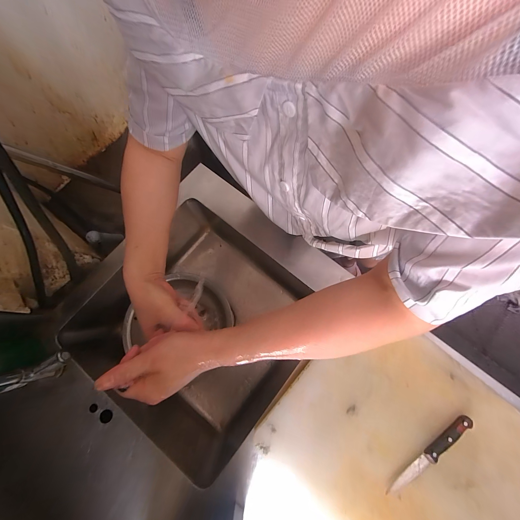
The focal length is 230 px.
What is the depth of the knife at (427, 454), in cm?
37.4
